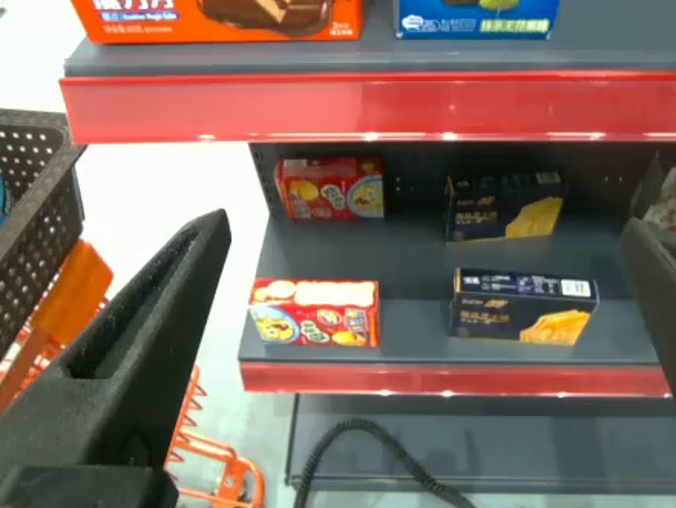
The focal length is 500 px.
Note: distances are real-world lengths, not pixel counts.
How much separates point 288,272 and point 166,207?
2.876 ft

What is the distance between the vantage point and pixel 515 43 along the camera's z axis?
29.0cm

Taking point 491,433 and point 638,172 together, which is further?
point 491,433

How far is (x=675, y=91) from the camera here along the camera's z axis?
0.891 feet

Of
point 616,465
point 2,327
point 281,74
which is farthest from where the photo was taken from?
point 616,465

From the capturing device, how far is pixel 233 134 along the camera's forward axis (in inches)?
12.37

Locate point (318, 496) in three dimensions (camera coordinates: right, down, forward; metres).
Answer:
(-0.036, 0.443, 0.927)

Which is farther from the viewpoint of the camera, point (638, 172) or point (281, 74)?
point (638, 172)

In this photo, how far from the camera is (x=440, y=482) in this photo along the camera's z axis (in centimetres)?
90.1

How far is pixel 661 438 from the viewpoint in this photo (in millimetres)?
895

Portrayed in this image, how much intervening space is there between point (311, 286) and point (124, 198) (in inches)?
42.97

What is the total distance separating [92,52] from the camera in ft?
1.050

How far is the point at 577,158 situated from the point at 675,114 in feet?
1.371

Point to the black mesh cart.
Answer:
(17, 255)

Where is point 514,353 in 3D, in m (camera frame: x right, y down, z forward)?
(0.224, 0.126, 0.624)

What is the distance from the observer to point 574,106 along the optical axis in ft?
0.922

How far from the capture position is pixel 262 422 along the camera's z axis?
102.2 centimetres

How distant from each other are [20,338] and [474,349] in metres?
0.477
